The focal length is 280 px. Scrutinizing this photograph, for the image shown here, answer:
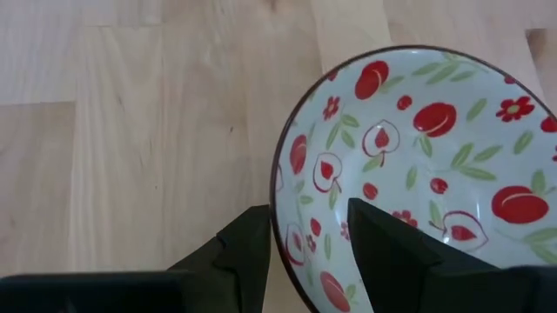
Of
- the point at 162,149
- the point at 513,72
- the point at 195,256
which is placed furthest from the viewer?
the point at 513,72

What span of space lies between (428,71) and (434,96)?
0.013 meters

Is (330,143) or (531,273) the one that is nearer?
(531,273)

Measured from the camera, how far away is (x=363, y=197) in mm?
132

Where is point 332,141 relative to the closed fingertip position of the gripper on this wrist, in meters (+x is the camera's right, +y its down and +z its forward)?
(0.013, -0.027, 0.016)

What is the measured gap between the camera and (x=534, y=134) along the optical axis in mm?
113

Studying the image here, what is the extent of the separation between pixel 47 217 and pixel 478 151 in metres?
0.204

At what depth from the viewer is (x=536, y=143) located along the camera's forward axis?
113mm

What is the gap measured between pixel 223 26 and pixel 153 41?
0.130 ft

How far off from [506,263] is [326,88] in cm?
10.7

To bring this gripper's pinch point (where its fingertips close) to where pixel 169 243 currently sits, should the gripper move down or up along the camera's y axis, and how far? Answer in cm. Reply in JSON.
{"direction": "down", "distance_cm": 2.2}

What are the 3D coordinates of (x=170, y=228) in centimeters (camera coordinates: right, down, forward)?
(-5.4, 3.4, 13.8)

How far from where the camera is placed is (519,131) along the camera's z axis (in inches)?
4.53

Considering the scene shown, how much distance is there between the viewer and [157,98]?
150 mm

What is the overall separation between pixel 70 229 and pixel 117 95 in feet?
0.233

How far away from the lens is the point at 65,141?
142mm

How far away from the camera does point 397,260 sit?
0.069 m

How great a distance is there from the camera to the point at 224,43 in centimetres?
15.9

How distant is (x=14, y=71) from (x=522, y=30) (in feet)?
0.976

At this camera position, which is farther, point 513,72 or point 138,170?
point 513,72

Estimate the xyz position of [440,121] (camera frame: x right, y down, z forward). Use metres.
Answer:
(0.072, -0.017, 0.126)

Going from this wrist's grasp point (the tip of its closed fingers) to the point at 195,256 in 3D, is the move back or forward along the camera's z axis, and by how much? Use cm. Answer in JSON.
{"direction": "back", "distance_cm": 4.5}

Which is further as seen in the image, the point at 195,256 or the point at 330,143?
the point at 330,143

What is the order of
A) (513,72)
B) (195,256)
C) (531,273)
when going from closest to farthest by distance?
(531,273) < (195,256) < (513,72)

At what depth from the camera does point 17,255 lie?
0.131 metres

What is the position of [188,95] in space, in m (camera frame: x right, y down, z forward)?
(-0.050, -0.035, 0.152)

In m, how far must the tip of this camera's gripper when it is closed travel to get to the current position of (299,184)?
0.011
